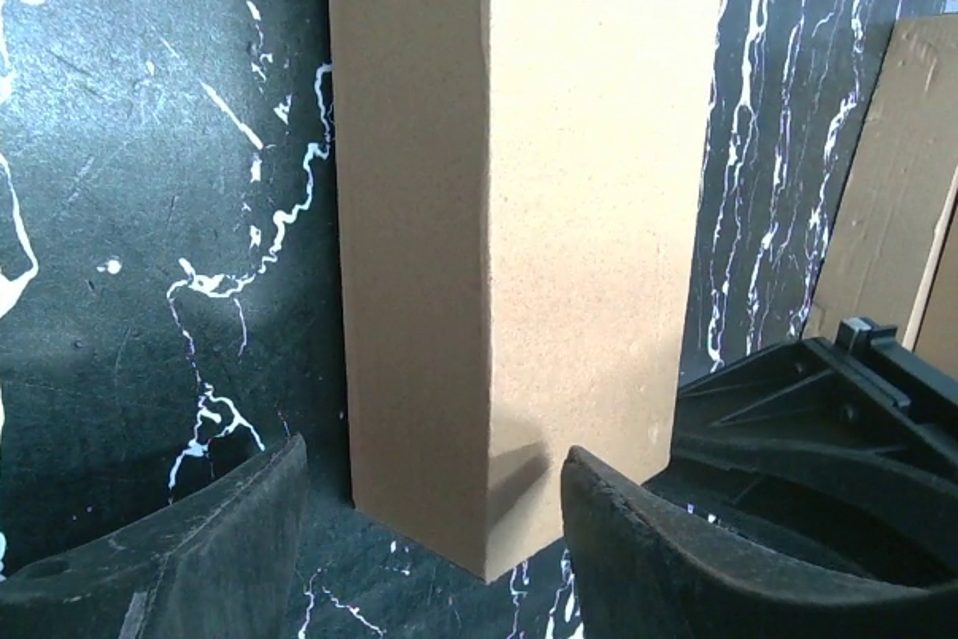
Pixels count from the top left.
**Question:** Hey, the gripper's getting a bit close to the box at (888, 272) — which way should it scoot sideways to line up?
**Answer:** right

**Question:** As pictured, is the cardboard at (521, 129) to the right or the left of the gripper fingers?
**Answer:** right

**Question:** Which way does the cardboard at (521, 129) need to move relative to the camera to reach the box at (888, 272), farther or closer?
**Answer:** farther

